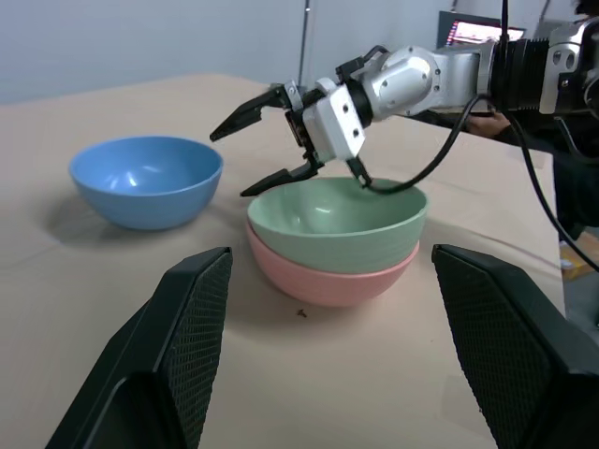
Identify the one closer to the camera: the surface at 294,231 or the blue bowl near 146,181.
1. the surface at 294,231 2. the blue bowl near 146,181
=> 1
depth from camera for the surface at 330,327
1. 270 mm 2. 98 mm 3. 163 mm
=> 1
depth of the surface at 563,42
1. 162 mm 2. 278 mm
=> 2
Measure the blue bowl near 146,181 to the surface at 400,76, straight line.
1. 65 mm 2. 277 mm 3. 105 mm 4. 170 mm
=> 2
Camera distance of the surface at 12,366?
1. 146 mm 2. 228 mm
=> 2
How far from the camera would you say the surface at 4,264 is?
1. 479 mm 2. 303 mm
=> 2
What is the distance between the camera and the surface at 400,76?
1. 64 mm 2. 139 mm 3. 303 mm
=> 3
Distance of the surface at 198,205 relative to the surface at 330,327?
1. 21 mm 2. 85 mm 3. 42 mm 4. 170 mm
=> 4
